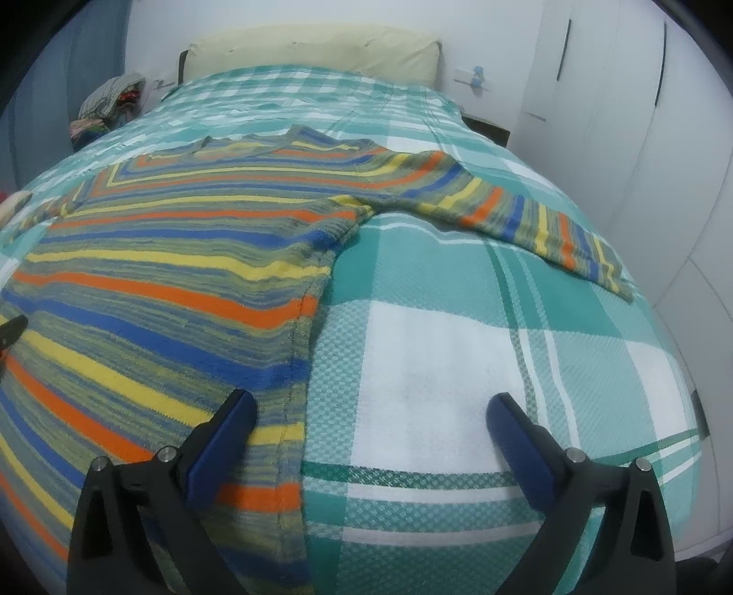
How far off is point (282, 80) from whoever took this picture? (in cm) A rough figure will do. 101 centimetres
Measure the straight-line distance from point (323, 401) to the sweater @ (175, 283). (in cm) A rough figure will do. 10 centimetres
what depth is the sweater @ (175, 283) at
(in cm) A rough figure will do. 12 centimetres
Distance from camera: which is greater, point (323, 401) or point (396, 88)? Point (396, 88)
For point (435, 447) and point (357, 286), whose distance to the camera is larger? Point (357, 286)
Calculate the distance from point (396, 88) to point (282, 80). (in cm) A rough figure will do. 58 centimetres
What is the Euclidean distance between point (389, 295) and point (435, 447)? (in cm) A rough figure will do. 7 centimetres
